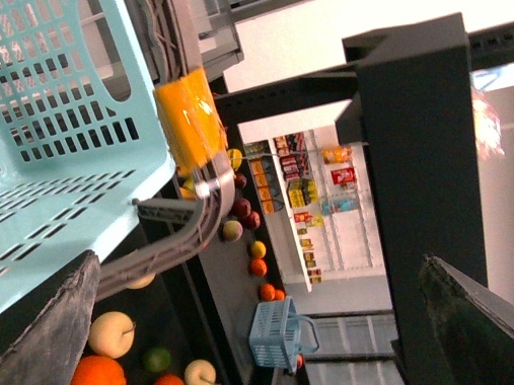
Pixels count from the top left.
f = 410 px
**Question:** Estimate the camera's range to the light-teal basket at pixel <22, 138>. (in inches) Reply in plain English.
**Answer:** Maybe 17.5 inches.

**Question:** What's the lateral misalignment of the light-teal basket at pixel <22, 138> relative to the jaws (inches)? Reply in plain English.
**Answer:** My estimate is 9.1 inches to the left.

